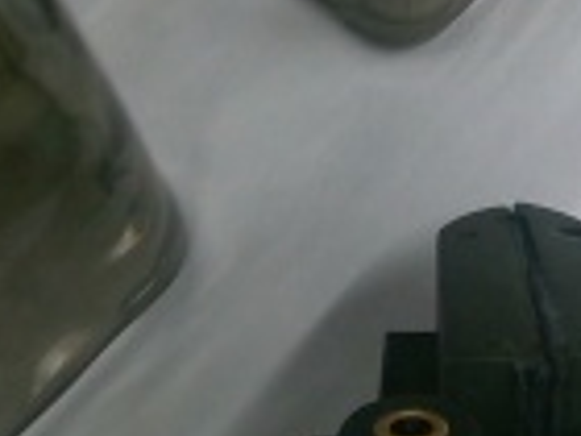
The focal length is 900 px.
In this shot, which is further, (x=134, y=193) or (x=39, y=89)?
(x=134, y=193)

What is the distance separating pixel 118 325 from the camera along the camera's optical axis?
0.115 metres

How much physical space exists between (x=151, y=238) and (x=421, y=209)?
35 mm

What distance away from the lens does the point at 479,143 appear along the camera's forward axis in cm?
12.0

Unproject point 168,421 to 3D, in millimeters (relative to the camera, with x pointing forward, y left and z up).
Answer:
(112, 14, -25)

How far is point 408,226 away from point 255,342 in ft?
0.081

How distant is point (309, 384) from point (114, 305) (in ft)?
0.082

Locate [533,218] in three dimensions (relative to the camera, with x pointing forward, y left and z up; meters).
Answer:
(0.091, -0.025, 0.000)

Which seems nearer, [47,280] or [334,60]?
[47,280]

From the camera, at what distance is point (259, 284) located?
0.117 metres

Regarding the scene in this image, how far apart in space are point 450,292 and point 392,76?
5.1 centimetres

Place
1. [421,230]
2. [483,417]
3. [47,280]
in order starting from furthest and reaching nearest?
1. [421,230]
2. [47,280]
3. [483,417]

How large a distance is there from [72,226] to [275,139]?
3.9 cm

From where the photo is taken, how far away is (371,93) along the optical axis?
0.125m

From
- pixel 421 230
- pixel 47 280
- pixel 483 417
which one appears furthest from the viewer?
pixel 421 230

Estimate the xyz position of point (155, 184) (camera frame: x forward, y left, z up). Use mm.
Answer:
(104, 15, 4)

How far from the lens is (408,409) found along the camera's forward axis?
72 mm

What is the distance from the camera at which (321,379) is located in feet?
0.365

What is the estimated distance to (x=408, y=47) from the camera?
0.127m

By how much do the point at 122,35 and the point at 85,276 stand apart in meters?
0.046

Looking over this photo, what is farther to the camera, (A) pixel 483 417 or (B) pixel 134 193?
(B) pixel 134 193

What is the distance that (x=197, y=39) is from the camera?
132 mm

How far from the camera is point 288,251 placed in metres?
0.118
